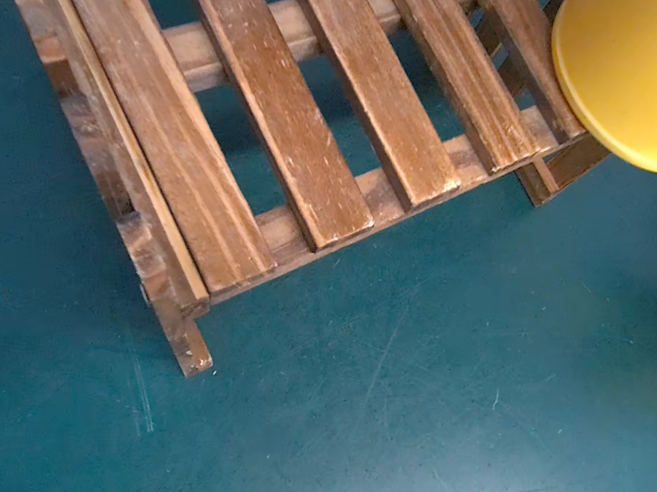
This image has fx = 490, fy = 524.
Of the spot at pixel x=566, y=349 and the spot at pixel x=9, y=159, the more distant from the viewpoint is the spot at pixel x=566, y=349.
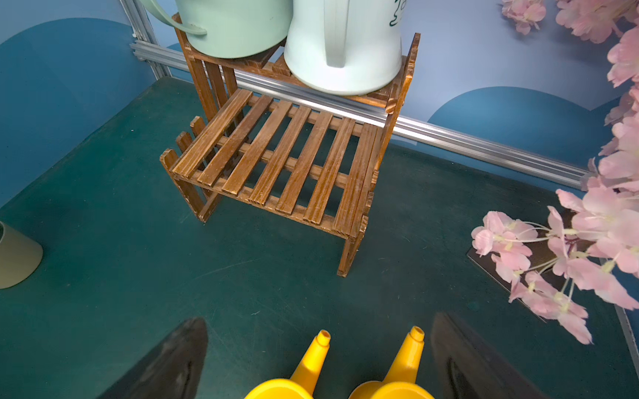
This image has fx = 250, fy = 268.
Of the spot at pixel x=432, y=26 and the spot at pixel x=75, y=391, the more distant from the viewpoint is the spot at pixel x=432, y=26.
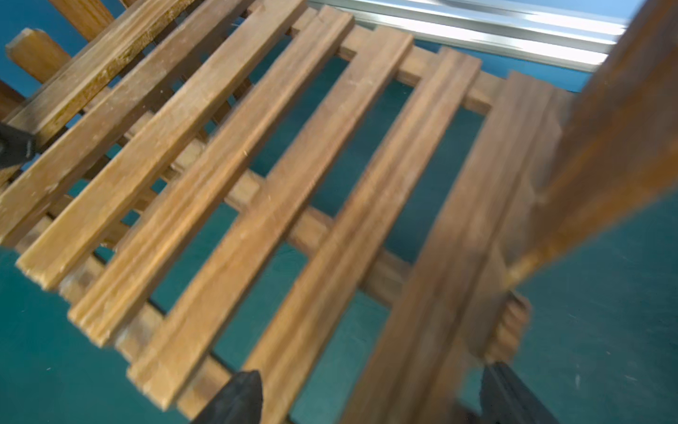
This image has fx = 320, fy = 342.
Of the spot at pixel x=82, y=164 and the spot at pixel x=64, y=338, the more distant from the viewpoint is the spot at pixel x=64, y=338.
